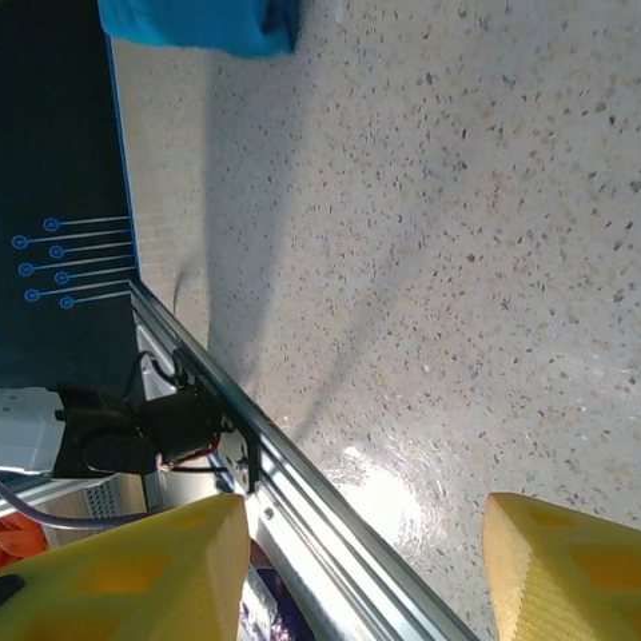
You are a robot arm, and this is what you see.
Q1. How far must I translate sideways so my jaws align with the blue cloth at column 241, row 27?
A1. 63 millimetres left

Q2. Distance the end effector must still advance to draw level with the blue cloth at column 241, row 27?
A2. ~244 millimetres

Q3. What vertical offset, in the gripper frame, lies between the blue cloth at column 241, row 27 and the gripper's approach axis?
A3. 92 millimetres up

